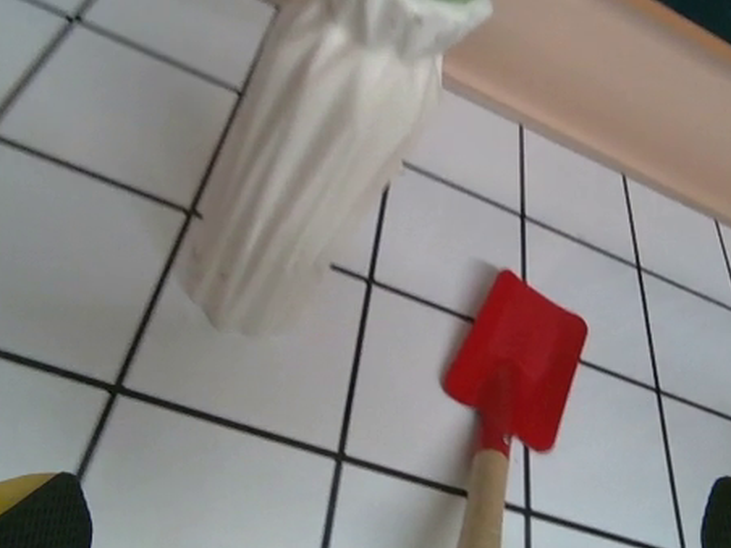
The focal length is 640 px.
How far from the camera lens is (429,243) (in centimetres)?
38.1

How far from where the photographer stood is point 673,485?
35.6 cm

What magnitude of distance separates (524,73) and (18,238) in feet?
1.242

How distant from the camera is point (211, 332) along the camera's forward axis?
29.3cm

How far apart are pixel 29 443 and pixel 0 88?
182 millimetres

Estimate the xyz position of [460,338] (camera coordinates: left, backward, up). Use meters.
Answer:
(-0.052, -0.351, -0.036)

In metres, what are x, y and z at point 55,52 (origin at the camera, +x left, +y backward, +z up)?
(0.166, -0.345, 0.119)

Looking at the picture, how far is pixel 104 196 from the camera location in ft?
1.012

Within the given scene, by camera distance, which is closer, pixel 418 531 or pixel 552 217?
pixel 418 531

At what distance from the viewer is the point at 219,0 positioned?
424mm

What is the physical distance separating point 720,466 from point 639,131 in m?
0.276

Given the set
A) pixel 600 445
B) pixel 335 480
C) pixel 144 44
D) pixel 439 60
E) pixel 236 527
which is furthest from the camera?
pixel 144 44

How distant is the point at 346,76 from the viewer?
0.184 metres

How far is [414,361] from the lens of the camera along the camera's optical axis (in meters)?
0.330

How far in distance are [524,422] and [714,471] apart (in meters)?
0.141

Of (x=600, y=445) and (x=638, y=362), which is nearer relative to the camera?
(x=600, y=445)

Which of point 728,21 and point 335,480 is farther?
point 728,21

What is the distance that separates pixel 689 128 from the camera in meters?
0.514

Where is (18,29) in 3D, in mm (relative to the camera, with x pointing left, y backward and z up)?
(184, -342, 130)

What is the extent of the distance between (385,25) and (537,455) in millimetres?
241

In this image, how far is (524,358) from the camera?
1.135 feet

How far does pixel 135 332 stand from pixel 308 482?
0.098 m

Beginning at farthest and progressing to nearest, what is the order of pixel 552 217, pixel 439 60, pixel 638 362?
1. pixel 552 217
2. pixel 638 362
3. pixel 439 60
